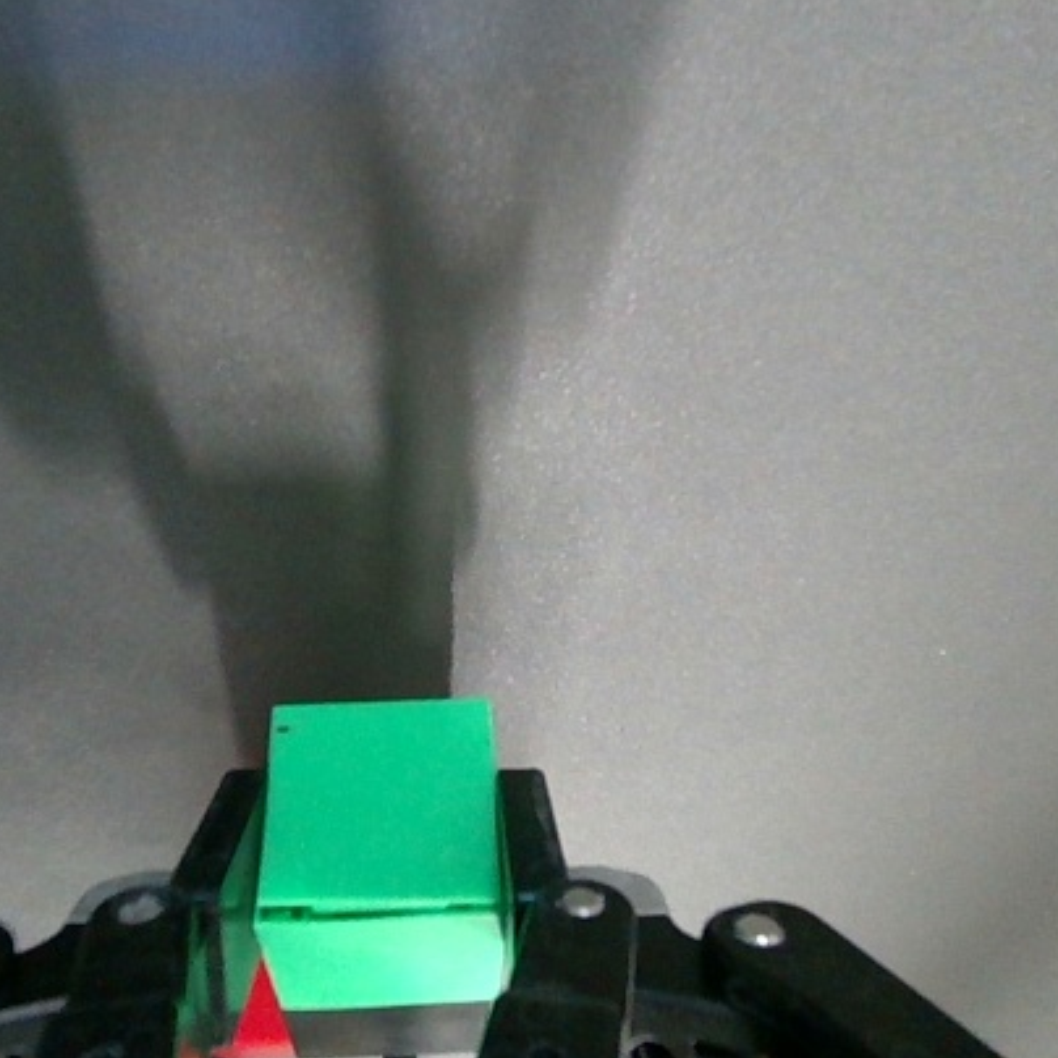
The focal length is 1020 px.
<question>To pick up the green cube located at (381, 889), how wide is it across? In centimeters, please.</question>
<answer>3.2 centimeters</answer>
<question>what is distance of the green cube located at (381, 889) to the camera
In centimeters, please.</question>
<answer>13.3 centimeters</answer>
